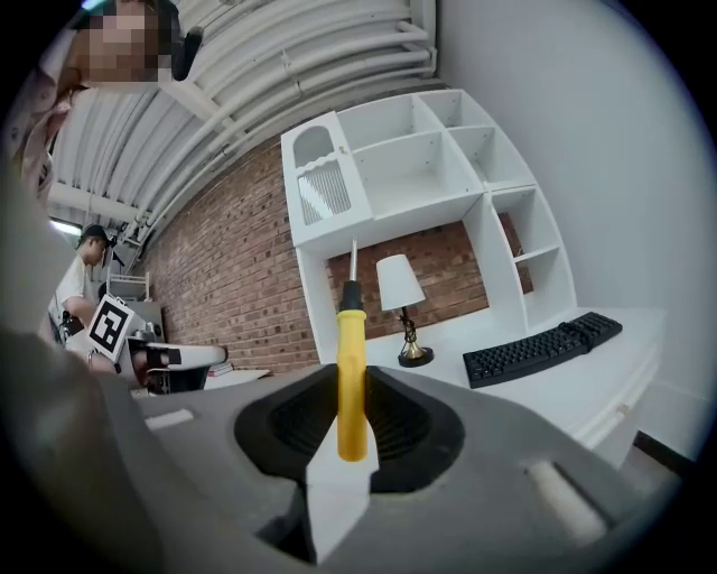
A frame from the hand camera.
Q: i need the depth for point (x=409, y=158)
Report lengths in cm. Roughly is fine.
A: 65 cm
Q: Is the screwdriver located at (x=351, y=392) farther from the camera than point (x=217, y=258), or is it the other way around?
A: point (x=217, y=258)
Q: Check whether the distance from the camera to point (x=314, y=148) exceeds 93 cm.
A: no
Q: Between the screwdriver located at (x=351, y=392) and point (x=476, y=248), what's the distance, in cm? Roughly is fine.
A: 78 cm
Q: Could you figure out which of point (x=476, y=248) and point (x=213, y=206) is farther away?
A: point (x=213, y=206)
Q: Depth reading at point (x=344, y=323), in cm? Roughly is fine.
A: 11 cm
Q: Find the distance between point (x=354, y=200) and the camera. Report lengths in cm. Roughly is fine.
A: 55 cm
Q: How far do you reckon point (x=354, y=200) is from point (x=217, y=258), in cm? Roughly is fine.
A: 122 cm
